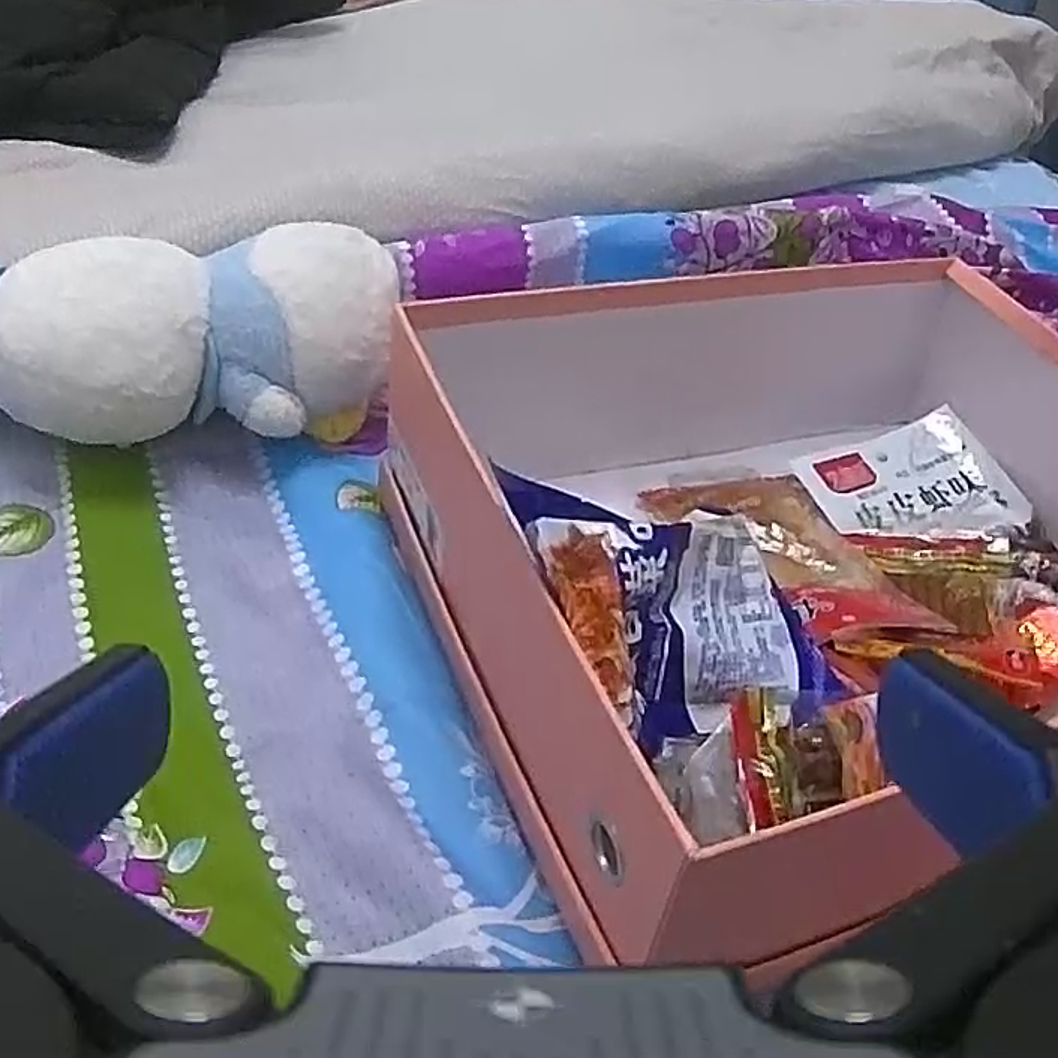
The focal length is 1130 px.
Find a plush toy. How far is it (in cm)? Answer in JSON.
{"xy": [90, 339], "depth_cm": 51.7}
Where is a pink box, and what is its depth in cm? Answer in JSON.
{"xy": [606, 393], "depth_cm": 58.0}
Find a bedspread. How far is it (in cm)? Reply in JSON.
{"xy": [322, 805], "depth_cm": 40.9}
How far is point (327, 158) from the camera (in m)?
0.78
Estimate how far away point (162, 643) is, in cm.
47.3
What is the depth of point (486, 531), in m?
0.41
